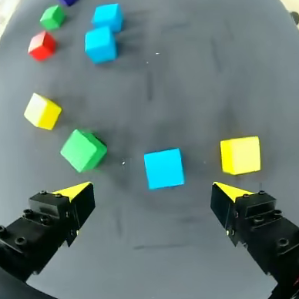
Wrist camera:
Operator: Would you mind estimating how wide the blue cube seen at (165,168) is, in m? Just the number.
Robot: 0.031
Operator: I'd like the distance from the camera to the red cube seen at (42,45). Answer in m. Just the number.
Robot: 0.160
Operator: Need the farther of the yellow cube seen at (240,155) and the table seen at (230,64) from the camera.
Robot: table
